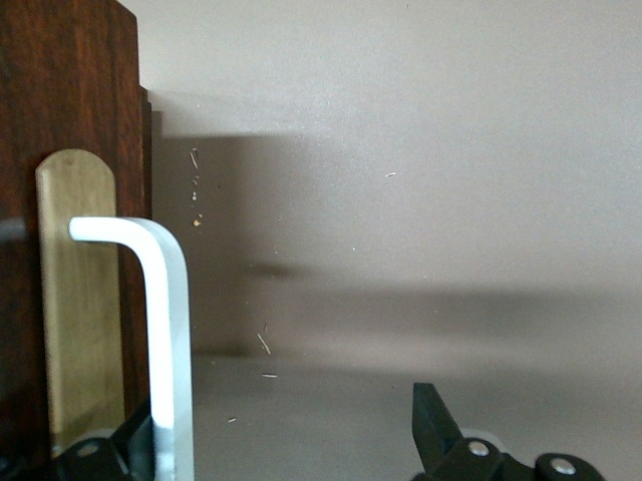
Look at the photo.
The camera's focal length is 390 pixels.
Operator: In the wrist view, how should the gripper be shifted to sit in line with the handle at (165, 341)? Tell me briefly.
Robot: 3.7 centimeters left and 3.7 centimeters up to line up with the handle at (165, 341).
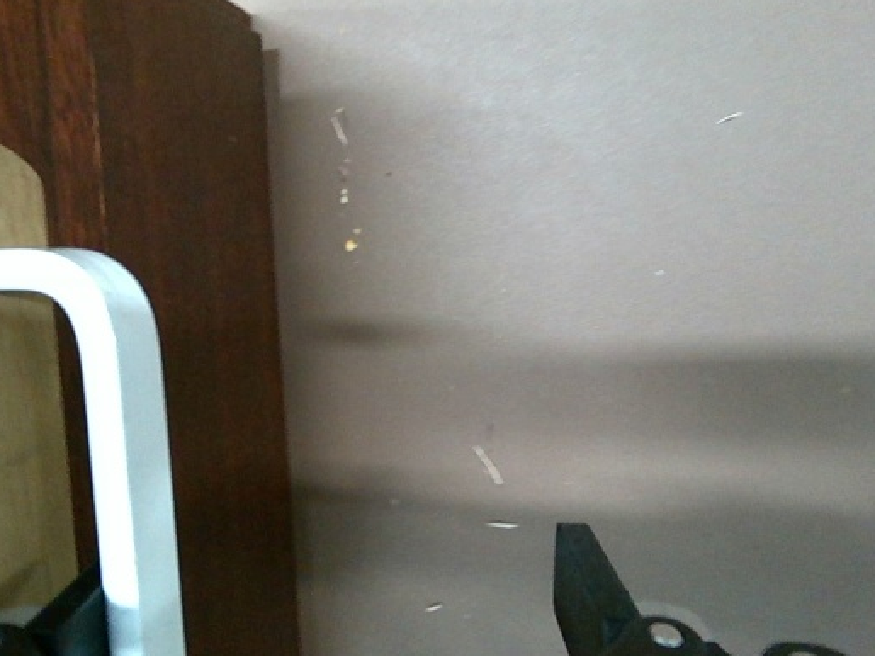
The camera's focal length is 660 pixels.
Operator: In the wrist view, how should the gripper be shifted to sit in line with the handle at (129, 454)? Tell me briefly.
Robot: 3.8 centimeters left and 3.8 centimeters up to line up with the handle at (129, 454).
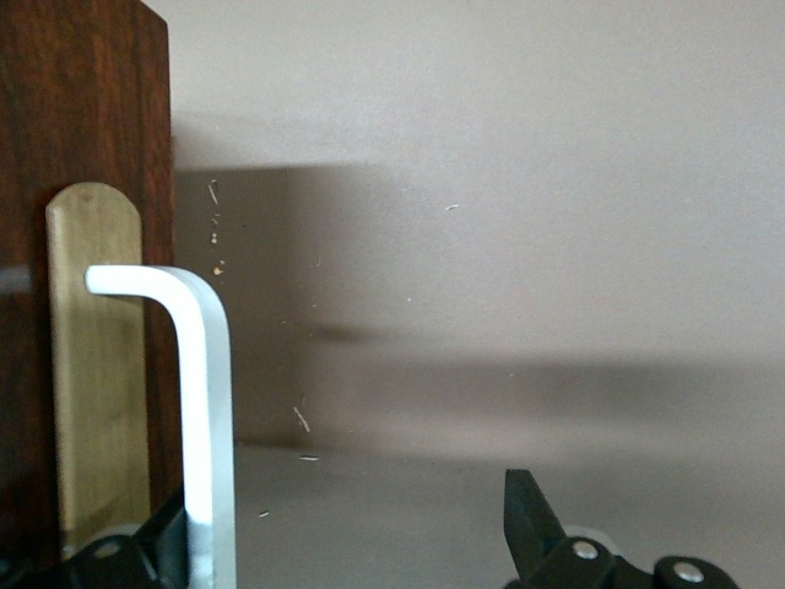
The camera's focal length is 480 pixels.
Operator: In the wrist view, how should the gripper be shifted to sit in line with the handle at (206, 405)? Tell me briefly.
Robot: 3.6 centimeters left and 4.0 centimeters up to line up with the handle at (206, 405).
